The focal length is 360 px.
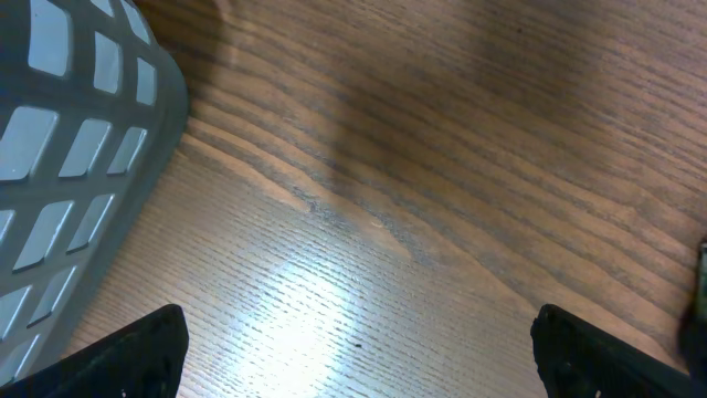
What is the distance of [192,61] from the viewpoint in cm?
19.4

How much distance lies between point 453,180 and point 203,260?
0.471 feet

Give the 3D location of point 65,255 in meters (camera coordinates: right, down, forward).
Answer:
(-0.115, 0.022, 0.141)

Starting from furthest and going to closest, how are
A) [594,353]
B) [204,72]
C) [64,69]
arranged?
[204,72]
[64,69]
[594,353]

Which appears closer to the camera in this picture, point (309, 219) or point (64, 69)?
point (64, 69)

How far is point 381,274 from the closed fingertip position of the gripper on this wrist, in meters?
0.10

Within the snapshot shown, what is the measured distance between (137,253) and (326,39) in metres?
0.16

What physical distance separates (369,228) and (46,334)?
0.16m

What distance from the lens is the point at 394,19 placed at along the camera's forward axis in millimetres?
184

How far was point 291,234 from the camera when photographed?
19.6 cm

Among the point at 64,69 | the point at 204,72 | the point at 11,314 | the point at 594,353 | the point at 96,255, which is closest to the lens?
the point at 594,353

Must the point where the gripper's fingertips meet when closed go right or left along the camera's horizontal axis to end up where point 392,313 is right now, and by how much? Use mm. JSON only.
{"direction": "right", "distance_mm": 20}

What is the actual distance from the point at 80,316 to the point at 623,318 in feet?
0.98

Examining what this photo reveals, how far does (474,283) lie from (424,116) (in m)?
0.09

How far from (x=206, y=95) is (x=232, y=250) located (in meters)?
0.09

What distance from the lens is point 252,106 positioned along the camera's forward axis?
19.3cm

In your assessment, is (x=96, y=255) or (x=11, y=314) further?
(x=96, y=255)

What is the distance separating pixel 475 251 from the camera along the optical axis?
0.19 m

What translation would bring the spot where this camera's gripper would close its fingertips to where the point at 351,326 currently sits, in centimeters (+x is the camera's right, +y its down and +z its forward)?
(-0.2, 3.6, 10.0)

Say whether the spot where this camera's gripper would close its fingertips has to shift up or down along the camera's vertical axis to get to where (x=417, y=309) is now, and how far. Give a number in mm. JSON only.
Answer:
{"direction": "down", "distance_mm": 25}

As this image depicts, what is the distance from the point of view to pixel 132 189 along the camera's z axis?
0.17 meters

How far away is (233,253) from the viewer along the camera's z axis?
199 mm

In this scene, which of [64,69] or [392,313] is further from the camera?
[392,313]

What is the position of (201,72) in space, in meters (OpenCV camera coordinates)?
(-0.085, -0.069, 0.194)

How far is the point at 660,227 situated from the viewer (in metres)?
0.18

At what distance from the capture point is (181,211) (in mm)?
200

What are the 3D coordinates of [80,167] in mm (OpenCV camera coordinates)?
(-94, -11, 121)
